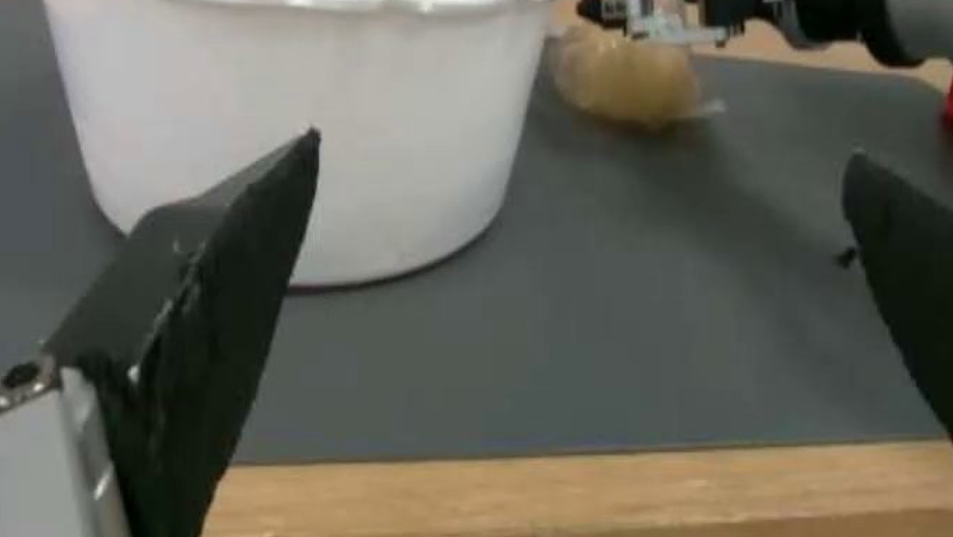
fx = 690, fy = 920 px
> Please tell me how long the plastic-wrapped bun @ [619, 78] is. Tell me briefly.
Maybe 98 millimeters.
